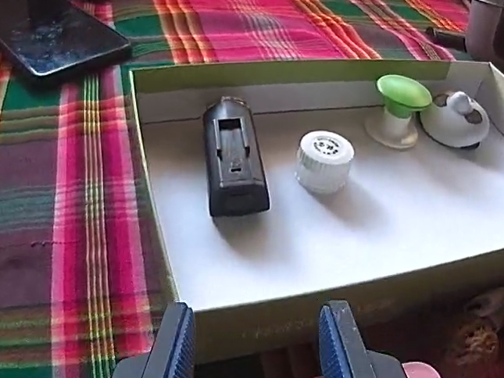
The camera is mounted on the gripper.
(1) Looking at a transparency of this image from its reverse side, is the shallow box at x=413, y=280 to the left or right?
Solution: Left
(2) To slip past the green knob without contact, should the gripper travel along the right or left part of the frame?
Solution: Left
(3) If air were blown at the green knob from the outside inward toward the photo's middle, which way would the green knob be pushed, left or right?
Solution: Left
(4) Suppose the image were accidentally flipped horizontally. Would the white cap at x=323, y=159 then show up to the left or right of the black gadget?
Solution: Left
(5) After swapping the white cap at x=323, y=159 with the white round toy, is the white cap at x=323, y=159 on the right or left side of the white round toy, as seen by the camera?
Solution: Right
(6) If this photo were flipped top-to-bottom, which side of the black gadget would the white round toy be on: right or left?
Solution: Right
